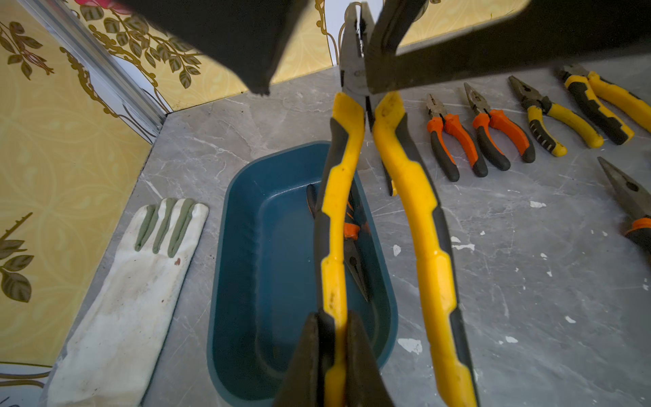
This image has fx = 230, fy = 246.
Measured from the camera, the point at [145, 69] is 51.7 centimetres away.
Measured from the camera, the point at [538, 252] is 23.5 centimetres away.
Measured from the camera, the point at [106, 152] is 47.1 centimetres away.
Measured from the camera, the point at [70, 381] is 26.4 centimetres away.
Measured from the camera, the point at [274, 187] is 34.3 centimetres away.
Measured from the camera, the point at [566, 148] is 28.7 centimetres away.
